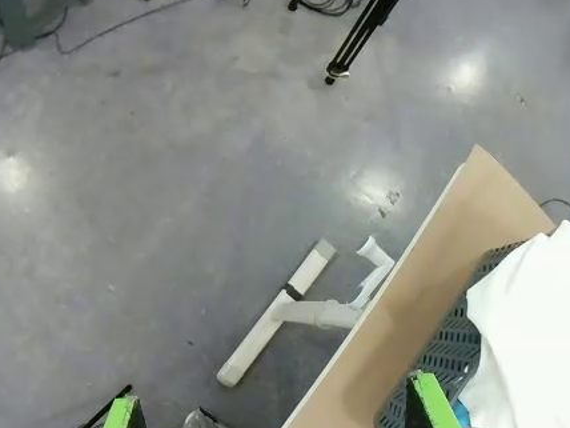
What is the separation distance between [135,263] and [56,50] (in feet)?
2.41

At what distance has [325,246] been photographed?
4.743 feet

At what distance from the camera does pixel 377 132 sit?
1581 millimetres

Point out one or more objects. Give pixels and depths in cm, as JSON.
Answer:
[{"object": "white shirt", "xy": [560, 330], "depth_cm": 39.3}]

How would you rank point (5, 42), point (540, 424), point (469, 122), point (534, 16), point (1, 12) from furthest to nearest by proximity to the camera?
point (534, 16), point (469, 122), point (5, 42), point (1, 12), point (540, 424)

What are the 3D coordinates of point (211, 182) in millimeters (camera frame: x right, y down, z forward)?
(-218, -96, 1412)

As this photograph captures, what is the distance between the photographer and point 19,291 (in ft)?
4.01

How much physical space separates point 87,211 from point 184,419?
66.3 centimetres

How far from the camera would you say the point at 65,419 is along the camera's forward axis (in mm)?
1194

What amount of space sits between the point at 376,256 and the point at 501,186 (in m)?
0.89

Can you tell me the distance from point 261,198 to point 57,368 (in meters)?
0.78

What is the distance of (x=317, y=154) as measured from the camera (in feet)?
4.96

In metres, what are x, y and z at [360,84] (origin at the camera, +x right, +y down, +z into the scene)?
(0.255, -0.444, 1.597)

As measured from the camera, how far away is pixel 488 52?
5.856ft

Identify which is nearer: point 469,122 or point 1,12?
point 1,12

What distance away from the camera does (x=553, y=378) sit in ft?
1.27

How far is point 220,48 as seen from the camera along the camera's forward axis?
1493 millimetres

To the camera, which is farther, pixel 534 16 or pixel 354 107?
pixel 534 16
